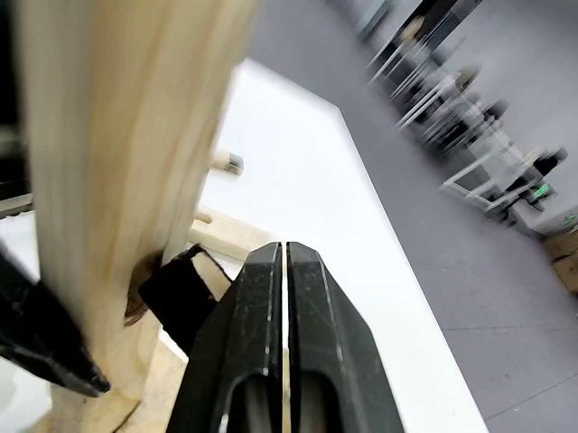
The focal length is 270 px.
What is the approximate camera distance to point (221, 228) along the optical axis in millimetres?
313

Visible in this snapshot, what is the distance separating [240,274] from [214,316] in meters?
0.014

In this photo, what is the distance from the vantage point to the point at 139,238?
7.3 centimetres

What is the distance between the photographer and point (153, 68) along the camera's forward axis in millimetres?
49

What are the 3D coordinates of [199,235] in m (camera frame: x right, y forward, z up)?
(-0.094, 0.293, -0.003)

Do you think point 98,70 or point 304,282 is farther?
point 304,282

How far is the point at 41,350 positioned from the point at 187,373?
0.042 meters

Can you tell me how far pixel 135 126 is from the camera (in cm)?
5.4

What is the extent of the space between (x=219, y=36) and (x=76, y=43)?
2.8cm

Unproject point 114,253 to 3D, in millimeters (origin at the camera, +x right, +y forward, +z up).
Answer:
(-43, 69, -5)

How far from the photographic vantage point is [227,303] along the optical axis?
6.6 cm

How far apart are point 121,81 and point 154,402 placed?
8.13 inches

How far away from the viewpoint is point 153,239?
0.077 m

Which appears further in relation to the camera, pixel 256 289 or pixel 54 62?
pixel 256 289

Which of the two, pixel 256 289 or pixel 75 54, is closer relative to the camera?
pixel 75 54

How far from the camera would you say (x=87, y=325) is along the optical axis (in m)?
0.077

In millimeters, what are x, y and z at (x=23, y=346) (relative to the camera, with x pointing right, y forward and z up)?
(-63, 64, -27)

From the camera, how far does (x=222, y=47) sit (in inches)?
2.44

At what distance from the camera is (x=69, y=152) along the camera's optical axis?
54mm
